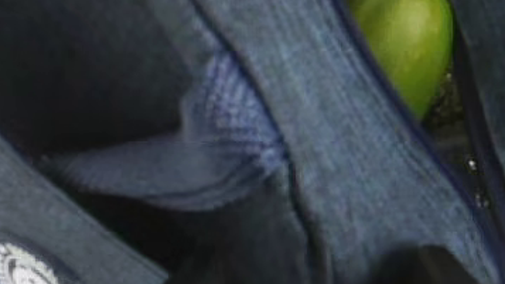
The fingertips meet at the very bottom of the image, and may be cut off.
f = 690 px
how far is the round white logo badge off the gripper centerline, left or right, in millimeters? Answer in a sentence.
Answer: The side-to-side move that centers the gripper on the round white logo badge is 70 millimetres left.
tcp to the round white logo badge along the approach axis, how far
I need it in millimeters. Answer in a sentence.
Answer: In the pointing direction, the distance still to close between the jaws and the round white logo badge is 42 millimetres.
